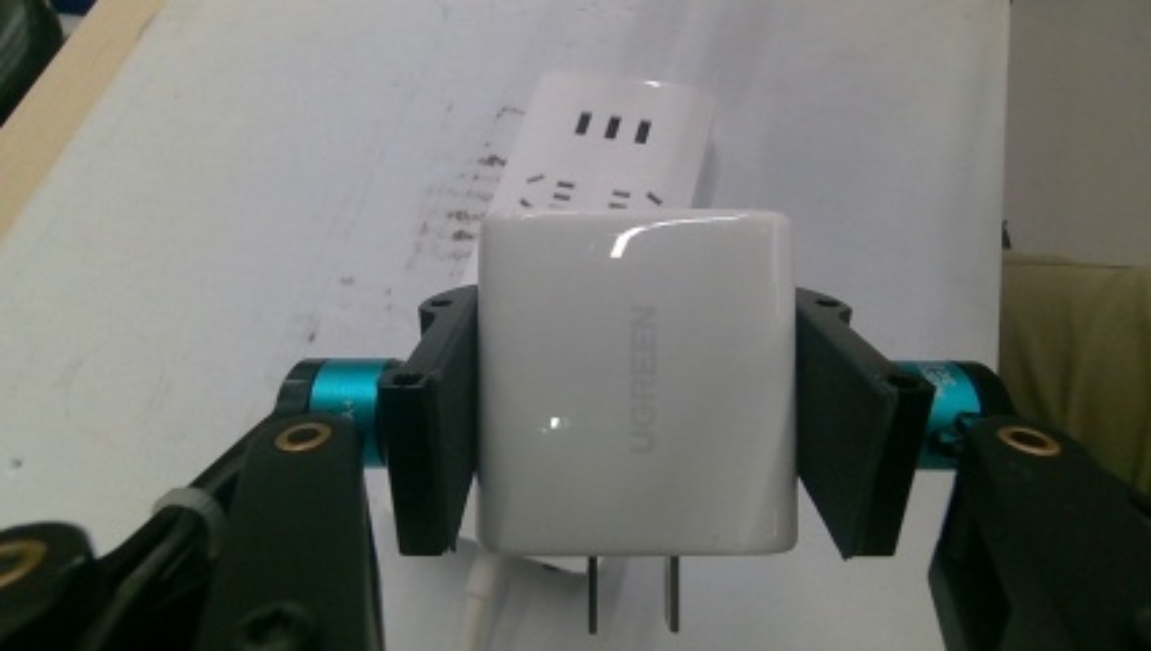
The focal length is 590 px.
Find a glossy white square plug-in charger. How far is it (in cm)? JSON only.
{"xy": [636, 302], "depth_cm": 7.7}
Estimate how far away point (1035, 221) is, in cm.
80.1
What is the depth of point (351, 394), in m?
0.07
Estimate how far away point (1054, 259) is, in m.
0.37
